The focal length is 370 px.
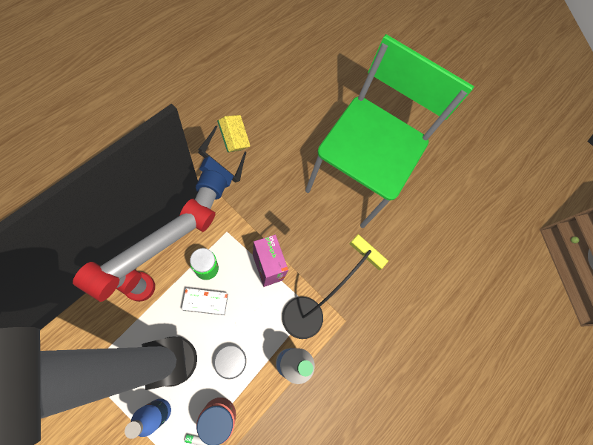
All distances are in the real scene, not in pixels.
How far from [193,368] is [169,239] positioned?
1.162 ft

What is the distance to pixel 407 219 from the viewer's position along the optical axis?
7.302ft

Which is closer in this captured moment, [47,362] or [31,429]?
[31,429]

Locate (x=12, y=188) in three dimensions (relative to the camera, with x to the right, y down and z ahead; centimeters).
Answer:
(-151.5, -18.4, 199.3)

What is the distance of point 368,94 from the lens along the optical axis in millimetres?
2482

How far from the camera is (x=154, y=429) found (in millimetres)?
810

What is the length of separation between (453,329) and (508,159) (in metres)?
1.20

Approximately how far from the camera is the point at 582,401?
6.596 feet

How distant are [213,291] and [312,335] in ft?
0.98

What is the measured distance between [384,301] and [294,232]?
2.041 ft

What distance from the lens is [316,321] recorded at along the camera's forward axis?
104.9cm

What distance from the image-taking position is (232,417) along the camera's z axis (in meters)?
0.85

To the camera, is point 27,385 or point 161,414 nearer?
point 27,385

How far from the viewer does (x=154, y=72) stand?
2.33 meters

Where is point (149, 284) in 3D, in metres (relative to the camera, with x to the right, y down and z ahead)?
(-0.397, 0.167, 1.009)

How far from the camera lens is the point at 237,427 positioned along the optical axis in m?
0.96
